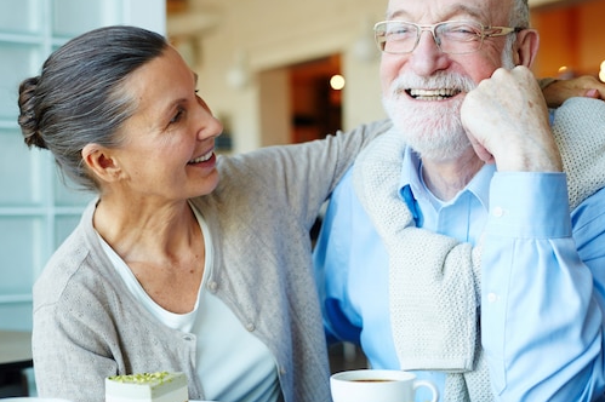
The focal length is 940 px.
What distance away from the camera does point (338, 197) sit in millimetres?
1956

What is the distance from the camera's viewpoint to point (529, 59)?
1.82 meters

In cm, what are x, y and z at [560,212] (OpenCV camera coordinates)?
(36, 2, 133)

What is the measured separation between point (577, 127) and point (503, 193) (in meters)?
0.29

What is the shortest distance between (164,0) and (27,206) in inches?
28.0

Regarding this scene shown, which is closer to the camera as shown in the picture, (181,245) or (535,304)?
(535,304)

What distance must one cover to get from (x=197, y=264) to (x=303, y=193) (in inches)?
11.9

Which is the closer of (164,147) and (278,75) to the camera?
(164,147)

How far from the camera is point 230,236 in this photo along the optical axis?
1.79 meters

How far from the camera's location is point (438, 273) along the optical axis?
1510mm

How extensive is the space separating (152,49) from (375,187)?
0.48 m

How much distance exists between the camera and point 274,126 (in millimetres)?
10435

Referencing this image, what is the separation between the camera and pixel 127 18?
2.68 meters

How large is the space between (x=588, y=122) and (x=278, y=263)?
633 mm

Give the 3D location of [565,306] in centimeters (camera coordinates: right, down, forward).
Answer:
(37, 15, 130)

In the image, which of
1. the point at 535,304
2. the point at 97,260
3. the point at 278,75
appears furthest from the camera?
the point at 278,75

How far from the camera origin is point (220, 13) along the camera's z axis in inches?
426

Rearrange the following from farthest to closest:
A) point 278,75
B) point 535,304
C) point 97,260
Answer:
point 278,75 > point 97,260 > point 535,304

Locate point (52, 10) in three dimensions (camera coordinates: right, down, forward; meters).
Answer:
(-0.72, -0.55, 2.72)

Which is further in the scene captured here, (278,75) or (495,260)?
(278,75)

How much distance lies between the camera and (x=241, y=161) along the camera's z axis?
192 centimetres

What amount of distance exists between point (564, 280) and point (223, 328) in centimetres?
65

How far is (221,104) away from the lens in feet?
36.3
